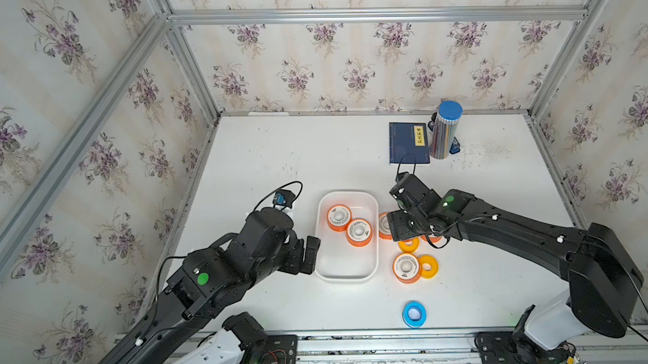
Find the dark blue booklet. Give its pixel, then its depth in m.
(408, 141), 1.140 m
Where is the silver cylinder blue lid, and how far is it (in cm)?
(442, 126), 98.7 cm
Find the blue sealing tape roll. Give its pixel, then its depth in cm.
(414, 314), 80.3 cm
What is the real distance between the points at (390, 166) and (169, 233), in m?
0.687
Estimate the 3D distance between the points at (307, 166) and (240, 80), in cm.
38.6
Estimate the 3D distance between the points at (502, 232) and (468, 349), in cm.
41.1
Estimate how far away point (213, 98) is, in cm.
121.4
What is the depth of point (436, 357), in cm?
74.7
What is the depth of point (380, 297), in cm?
83.2
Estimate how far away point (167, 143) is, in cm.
99.3
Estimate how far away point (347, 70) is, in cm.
115.1
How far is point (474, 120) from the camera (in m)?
1.238
